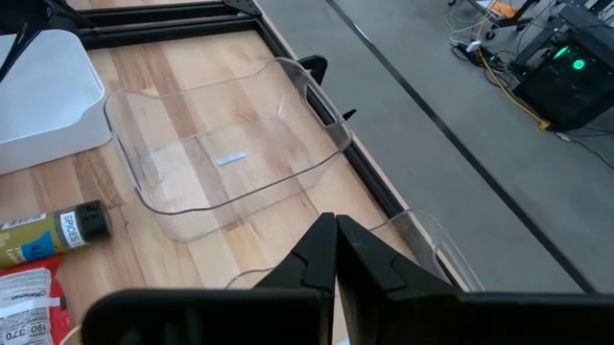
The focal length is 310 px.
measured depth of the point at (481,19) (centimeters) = 316.4
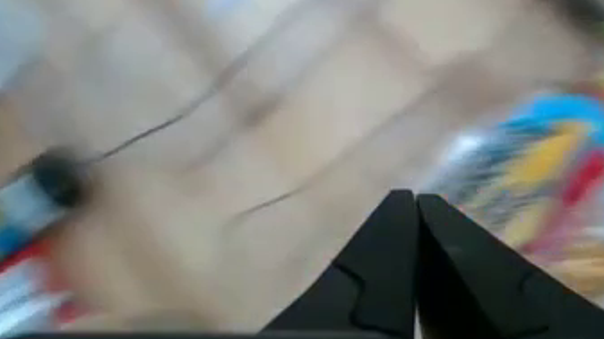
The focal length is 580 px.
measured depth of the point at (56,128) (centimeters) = 48.0
